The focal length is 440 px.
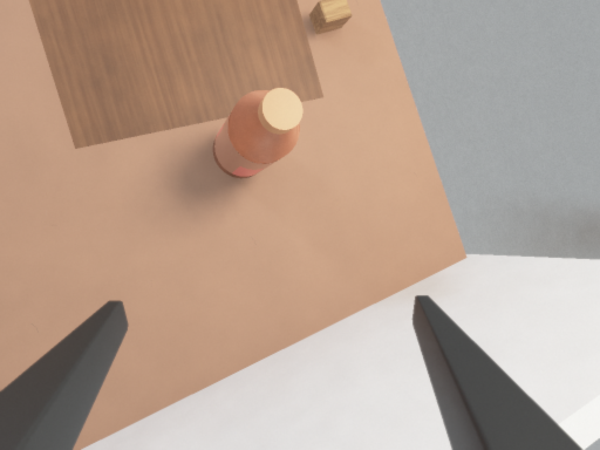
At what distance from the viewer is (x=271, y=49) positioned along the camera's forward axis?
47.0 cm

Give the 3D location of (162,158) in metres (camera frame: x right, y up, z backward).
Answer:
(-0.135, 0.065, -0.430)

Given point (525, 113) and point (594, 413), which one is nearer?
point (594, 413)

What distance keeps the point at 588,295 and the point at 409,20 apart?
1533 millimetres

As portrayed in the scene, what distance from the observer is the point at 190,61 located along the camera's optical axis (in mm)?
442

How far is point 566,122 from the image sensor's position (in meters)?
1.859

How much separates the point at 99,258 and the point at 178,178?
10.6 centimetres

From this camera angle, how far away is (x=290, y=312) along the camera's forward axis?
18.39 inches

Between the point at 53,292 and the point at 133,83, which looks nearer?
the point at 53,292

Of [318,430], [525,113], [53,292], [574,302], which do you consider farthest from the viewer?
[525,113]

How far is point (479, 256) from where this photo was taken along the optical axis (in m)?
0.532

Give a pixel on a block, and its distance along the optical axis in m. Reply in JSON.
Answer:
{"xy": [329, 15], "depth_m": 0.459}

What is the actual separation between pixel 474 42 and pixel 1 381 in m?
1.841

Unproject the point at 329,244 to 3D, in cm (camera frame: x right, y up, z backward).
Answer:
(3.3, -2.1, -48.5)

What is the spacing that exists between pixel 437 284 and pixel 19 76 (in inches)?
18.16

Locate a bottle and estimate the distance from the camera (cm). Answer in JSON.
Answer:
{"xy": [258, 131], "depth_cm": 32.8}

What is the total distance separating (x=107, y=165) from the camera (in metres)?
0.414

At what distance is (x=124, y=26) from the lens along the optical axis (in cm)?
42.3

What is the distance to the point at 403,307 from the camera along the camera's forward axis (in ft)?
1.492
